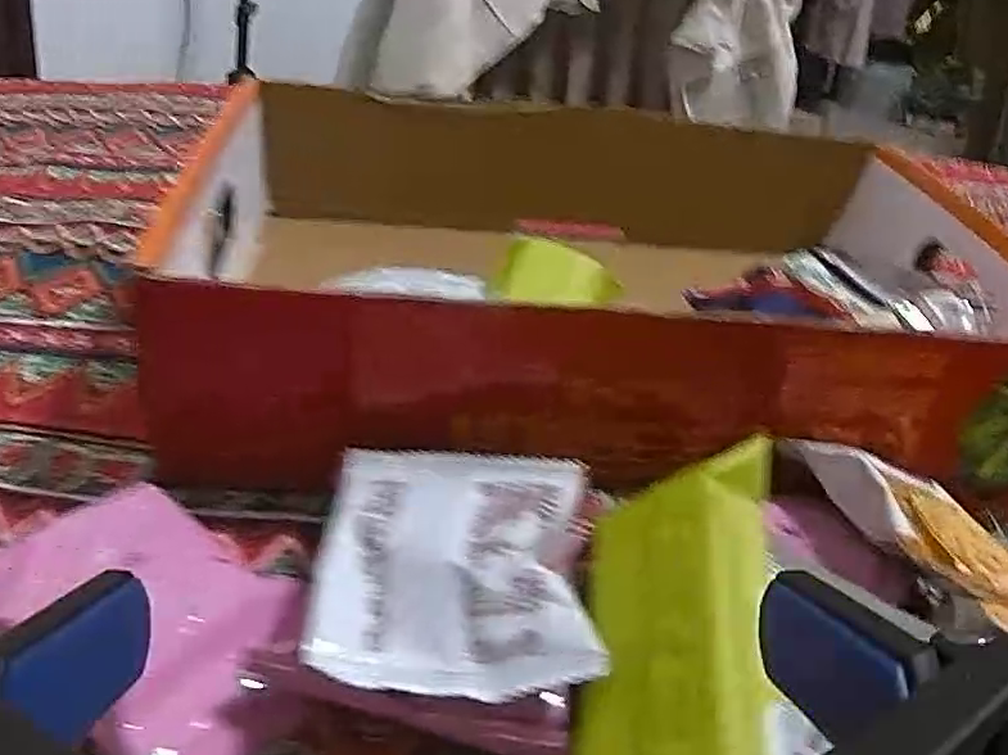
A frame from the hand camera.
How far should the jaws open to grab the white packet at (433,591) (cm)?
I'd estimate 5.7 centimetres.

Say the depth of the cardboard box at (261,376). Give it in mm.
Approximately 258 millimetres.

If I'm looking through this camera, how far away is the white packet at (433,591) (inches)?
That's 8.2 inches.

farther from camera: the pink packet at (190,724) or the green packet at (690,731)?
The pink packet is the more distant one.

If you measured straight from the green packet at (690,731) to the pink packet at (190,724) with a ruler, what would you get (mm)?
I get 104 millimetres.

